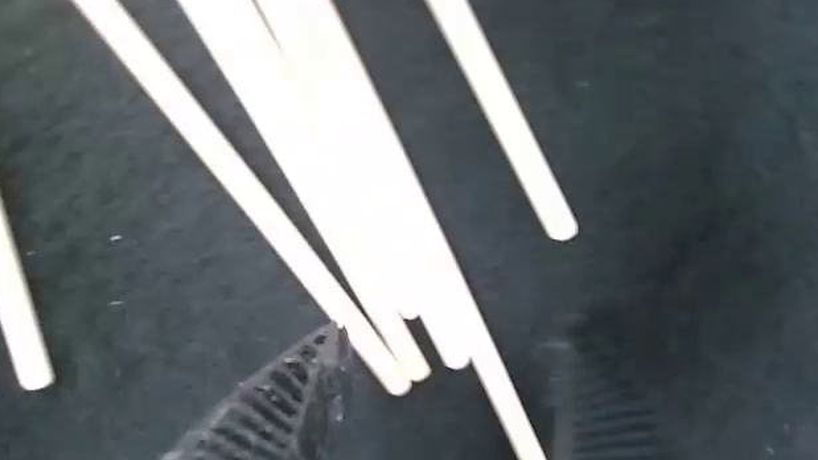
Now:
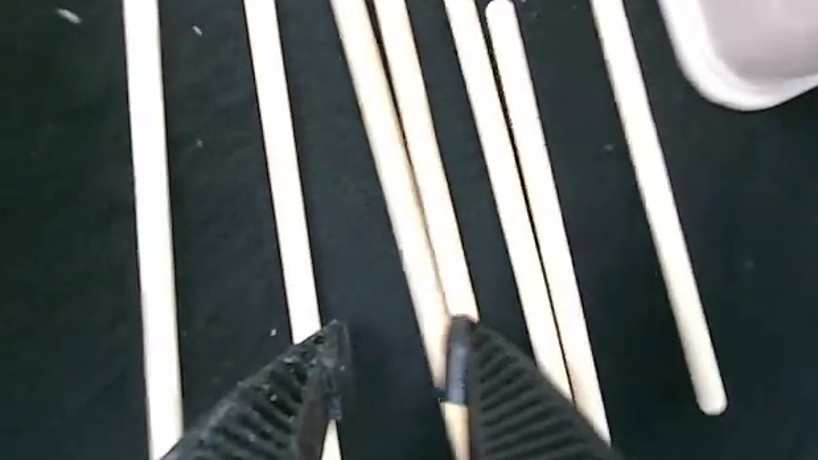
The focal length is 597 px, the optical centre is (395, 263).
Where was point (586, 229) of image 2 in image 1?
[409, 88]
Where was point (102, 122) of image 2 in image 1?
out of view
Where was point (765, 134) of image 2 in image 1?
out of view
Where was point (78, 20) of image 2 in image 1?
out of view
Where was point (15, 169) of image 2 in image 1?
out of view
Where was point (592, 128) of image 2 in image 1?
out of view
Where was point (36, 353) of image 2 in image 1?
out of view
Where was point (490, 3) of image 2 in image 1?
out of view
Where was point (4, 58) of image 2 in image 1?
out of view
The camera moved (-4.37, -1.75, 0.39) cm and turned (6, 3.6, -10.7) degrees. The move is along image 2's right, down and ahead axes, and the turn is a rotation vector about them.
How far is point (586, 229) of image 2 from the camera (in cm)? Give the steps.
In image 1: (409, 88)
Lens distortion: small
Without the rotation = (409, 88) rotated by (-6, -3.6, 10.7) degrees = (397, 156)
Parallax in x = 397 − 586 = -189 px
Pixels from centre = 397 − 395 = 2 px
Depth = (focal length × move right − pixels from centre × move ahead) ÷ parallax = (597 × (-4.37) − 2 × 0.39) ÷ (-189) = (-2608.89 − 0.78) ÷ (-189) = -2609.67 ÷ (-189) = 13.8 cm
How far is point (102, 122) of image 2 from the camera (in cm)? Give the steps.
In image 1: out of view, so can't triangulate
Depth by eye ≈ 12.2 cm
